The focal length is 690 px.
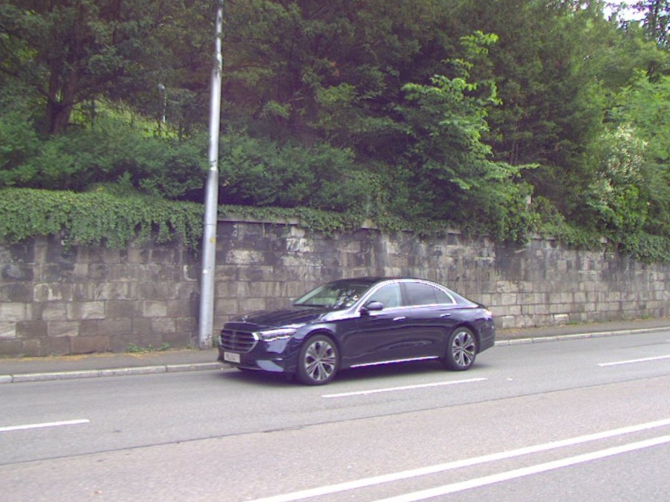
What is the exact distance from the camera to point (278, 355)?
9.89 meters

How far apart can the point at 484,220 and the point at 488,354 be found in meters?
6.37

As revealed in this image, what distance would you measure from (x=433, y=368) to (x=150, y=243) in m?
5.24

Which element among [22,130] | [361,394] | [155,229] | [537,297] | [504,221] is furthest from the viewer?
[537,297]

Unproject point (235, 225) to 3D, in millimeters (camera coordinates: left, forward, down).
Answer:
(1944, 13326, -492)

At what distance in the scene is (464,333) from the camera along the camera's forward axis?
11720mm

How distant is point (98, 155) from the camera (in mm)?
11440

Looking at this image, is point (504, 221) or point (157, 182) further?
point (504, 221)

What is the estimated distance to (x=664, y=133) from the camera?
23.6 m

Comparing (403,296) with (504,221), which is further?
(504,221)

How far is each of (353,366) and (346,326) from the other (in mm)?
562

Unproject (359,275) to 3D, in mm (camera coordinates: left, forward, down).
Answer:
(-492, 15391, 519)

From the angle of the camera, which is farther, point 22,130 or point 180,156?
point 180,156

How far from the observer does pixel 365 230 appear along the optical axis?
15555 millimetres

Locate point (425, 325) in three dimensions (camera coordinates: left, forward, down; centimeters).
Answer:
(-137, 1101, 111)

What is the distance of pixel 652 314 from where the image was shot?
2323 centimetres

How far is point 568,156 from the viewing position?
20.5 meters

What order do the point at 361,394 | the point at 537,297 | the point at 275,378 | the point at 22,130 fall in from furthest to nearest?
the point at 537,297 → the point at 22,130 → the point at 275,378 → the point at 361,394

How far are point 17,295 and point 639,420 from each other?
28.5ft

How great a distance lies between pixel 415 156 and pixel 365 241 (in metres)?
2.31

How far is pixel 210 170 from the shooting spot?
12613 millimetres

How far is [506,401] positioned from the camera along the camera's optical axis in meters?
8.31

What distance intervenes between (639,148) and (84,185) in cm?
2127
